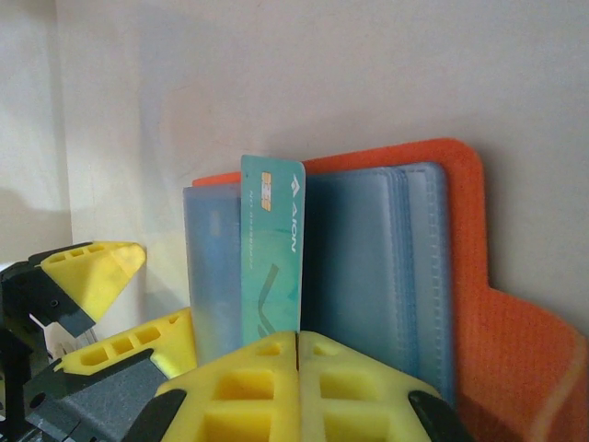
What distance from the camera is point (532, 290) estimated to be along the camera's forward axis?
6.8 centimetres

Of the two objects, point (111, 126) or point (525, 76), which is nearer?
point (525, 76)

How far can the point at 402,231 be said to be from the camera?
0.251 ft

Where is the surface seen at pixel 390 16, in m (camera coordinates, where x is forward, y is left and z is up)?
(0.087, -0.024, 0.050)

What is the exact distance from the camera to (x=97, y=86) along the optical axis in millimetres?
355

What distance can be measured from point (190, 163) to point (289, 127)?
0.281 ft

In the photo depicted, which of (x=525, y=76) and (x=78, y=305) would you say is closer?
(x=525, y=76)

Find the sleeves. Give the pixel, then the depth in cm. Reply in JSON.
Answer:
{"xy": [368, 267], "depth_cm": 8.4}

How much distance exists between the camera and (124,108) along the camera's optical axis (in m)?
0.279

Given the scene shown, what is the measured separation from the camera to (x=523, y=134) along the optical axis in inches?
2.63

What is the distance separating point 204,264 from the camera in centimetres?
14.7

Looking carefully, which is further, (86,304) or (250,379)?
(86,304)

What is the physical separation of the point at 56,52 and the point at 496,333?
0.694 m

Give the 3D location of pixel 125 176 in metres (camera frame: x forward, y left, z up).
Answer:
(0.295, 0.137, 0.037)

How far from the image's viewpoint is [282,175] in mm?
93

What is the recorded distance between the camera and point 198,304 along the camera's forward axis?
6.25 inches

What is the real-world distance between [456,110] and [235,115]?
0.096 m

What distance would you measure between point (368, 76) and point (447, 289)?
5.7 centimetres
